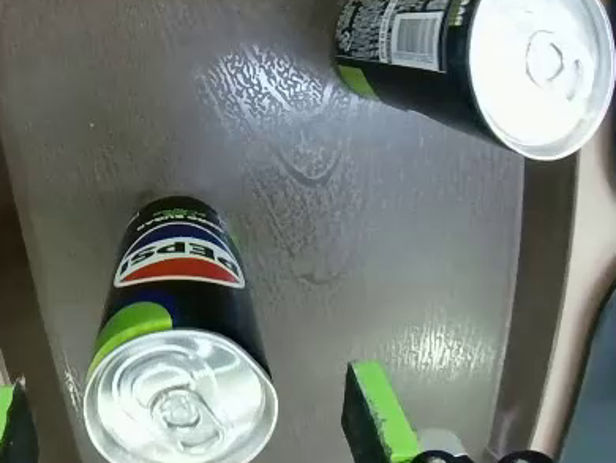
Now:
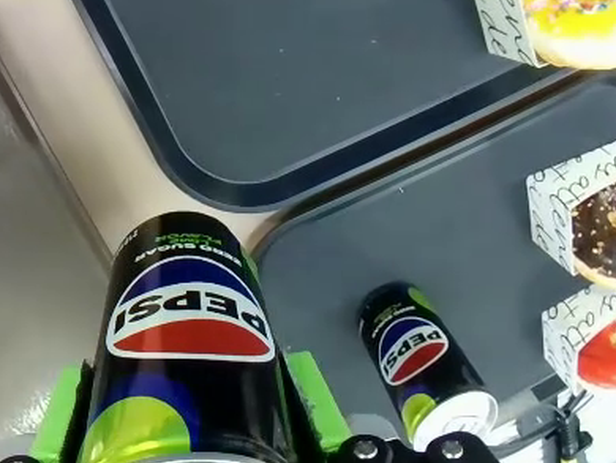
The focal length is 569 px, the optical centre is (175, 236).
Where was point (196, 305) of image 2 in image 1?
moved
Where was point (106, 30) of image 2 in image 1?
[615, 3]
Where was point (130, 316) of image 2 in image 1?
moved
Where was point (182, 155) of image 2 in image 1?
out of view
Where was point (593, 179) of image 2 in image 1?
out of view
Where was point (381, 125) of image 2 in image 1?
out of view
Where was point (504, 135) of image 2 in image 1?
out of view
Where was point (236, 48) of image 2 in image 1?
out of view
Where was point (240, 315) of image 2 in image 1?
moved
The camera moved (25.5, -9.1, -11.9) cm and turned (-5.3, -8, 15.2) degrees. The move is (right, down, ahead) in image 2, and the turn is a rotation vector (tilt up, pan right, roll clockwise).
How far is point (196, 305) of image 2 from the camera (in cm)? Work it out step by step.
Match in image 1: it moved, so can't triangulate
Depth by eye ≈ 13.5 cm
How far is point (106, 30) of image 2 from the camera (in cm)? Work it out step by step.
Match in image 1: (615, 3)
Lens distortion: too large to triangulate
Depth by eye ≈ 29.3 cm
